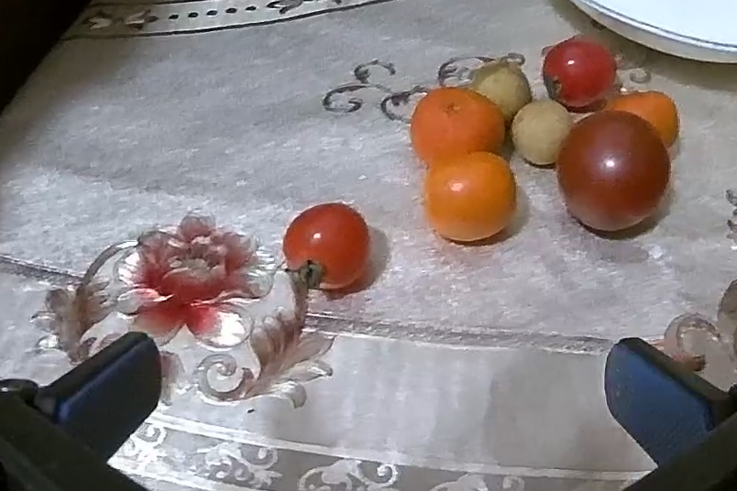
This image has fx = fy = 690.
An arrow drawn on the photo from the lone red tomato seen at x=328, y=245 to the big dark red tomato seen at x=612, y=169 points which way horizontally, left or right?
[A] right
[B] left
[A] right

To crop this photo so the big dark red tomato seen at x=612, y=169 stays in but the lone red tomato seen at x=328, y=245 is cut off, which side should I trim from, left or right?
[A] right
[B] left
[B] left

